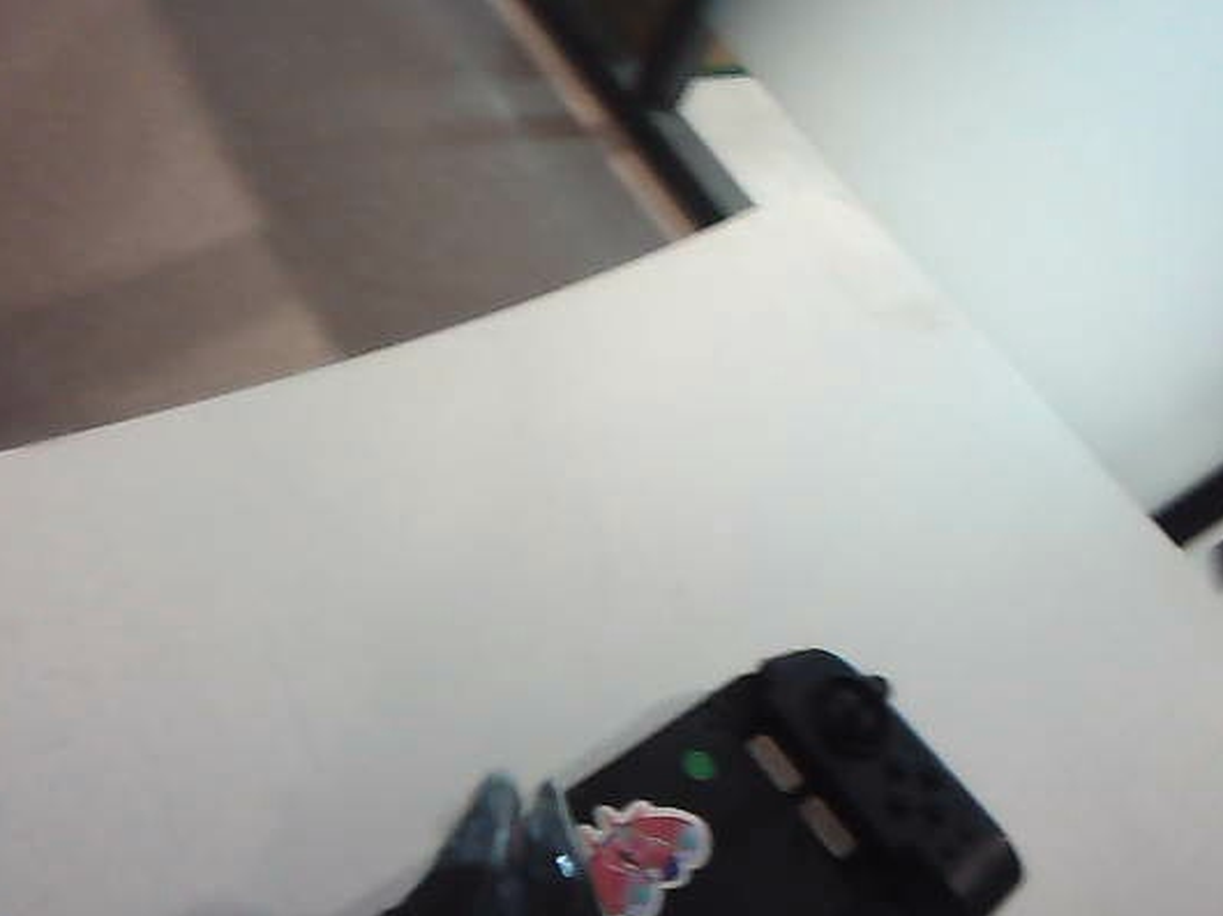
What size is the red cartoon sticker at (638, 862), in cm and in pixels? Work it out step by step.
True size ≈ 4.1 cm
Edges: (589, 874), (711, 845)
Apparent size = √((711 - 589)² + (874 - 845)²) = 125 px
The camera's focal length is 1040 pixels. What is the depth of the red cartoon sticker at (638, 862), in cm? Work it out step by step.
Distance = focal length × true size / apparent size = 1040 × 4.1 / 125 = 34.1 cm
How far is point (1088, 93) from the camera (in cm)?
114.8
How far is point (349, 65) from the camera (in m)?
1.731
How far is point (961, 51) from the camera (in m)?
1.272
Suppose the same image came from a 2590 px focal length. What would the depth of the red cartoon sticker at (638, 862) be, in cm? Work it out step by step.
Distance = focal length × true size / apparent size = 2590 × 4.1 / 125 = 85.0 cm
